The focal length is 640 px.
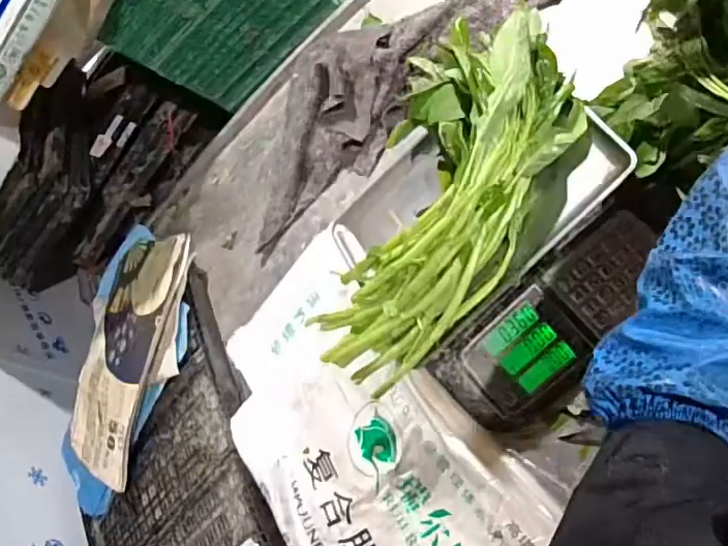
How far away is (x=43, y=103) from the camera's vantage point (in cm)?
155.4

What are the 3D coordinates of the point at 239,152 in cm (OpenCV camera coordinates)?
(-26.4, -24.3, 128.7)

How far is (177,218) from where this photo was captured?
1372mm

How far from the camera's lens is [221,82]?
151.1cm

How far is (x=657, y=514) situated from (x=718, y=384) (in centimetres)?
9.2

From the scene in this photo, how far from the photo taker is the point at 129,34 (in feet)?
4.305

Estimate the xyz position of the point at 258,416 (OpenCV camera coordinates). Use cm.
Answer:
(-17.2, 22.0, 97.4)

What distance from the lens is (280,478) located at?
0.886m

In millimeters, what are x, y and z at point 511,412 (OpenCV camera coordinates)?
(168, 164, 716)

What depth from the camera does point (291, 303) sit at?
102.8 cm

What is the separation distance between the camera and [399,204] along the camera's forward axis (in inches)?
30.91

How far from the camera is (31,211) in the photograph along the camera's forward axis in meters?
1.503

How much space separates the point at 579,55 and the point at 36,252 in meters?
1.476

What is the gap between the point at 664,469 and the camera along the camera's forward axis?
0.306 meters
